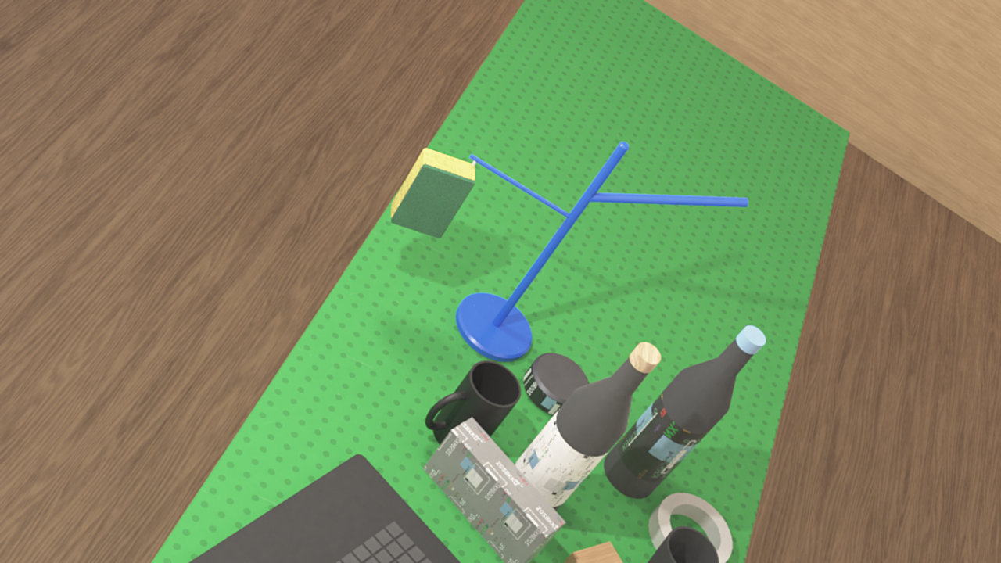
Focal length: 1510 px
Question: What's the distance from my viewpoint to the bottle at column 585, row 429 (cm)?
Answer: around 172 cm

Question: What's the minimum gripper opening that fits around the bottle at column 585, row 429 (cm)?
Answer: around 7 cm

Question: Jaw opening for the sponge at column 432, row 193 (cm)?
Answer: around 7 cm

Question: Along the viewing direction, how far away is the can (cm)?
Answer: around 197 cm

